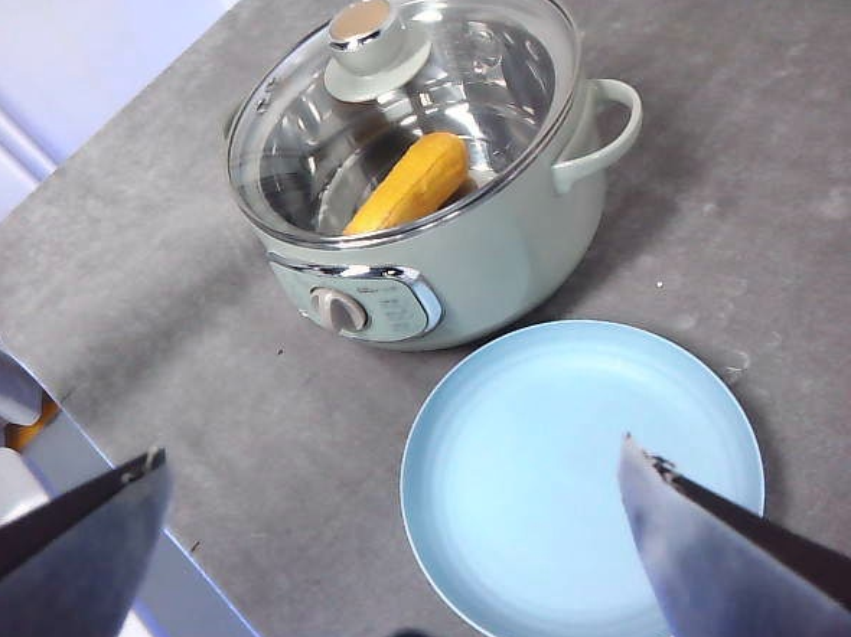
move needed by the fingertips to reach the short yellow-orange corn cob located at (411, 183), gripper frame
Right by 0.3 in, up by 0.4 in and forward by 13.6 in.
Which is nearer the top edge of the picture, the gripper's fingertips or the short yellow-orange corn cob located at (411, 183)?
The short yellow-orange corn cob located at (411, 183).
